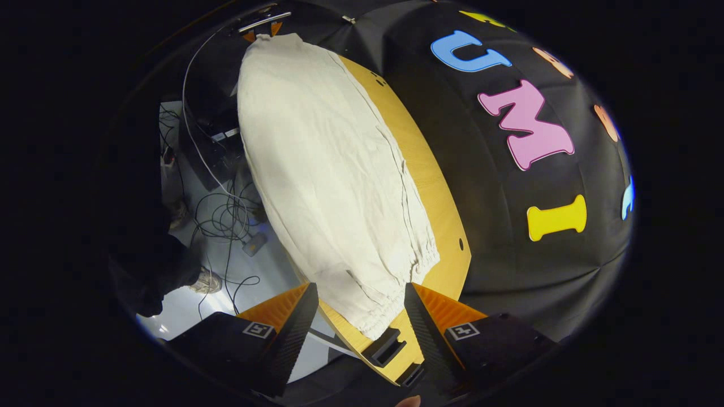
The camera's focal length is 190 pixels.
the surface at (x=427, y=251) camera depth: 35.8 cm
distance camera to the surface at (x=453, y=329): 6.2 cm
sensor-to-surface at (x=266, y=155) distance: 17.3 cm
depth order the surface at (x=302, y=299) vs the surface at (x=389, y=225) - farther: the surface at (x=389, y=225)
front-most of the surface at (x=254, y=159), the surface at (x=251, y=294): the surface at (x=254, y=159)
true distance the surface at (x=254, y=159) to the surface at (x=389, y=225): 22.9 cm
